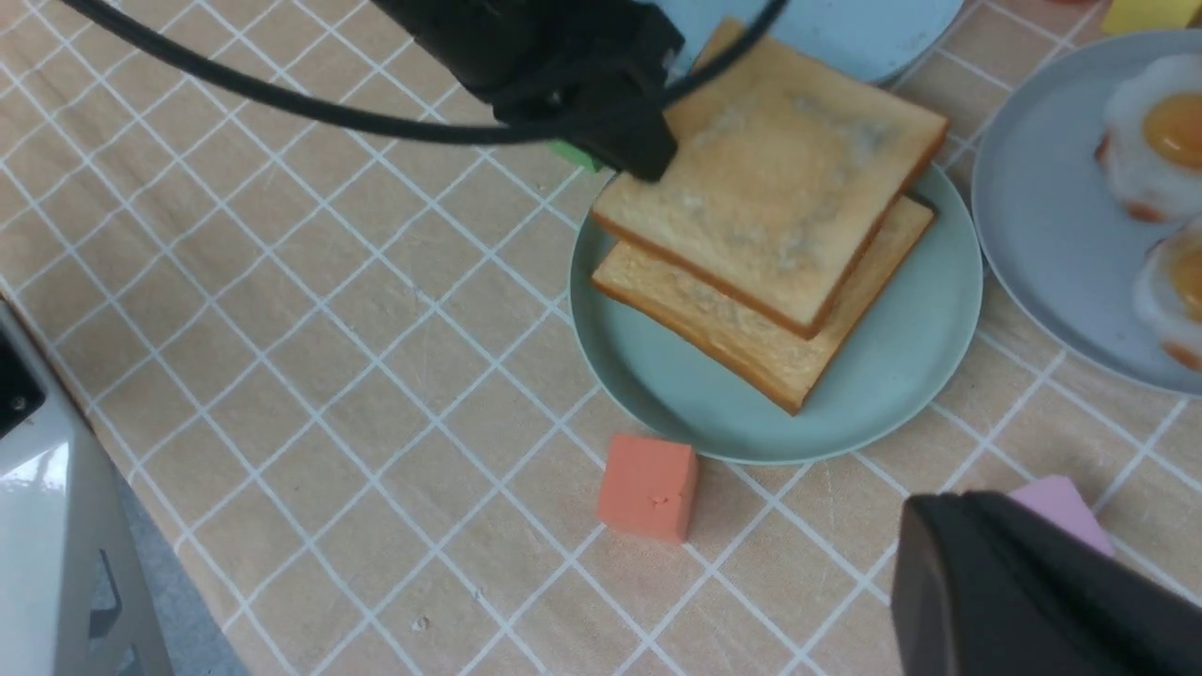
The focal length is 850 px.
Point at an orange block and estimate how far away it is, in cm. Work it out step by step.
Pixel: (649, 482)
Edge pixels: (639, 534), (657, 439)
Size in the image = √((657 − 639)² + (534 − 439)²) = 97 px
True size ≈ 4.0 cm
Distance from the camera = focal length × true size ÷ size in the image = 850 × 4.0 ÷ 97 = 35.1 cm
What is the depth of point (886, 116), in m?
0.379
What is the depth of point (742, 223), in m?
0.367
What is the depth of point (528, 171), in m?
0.463
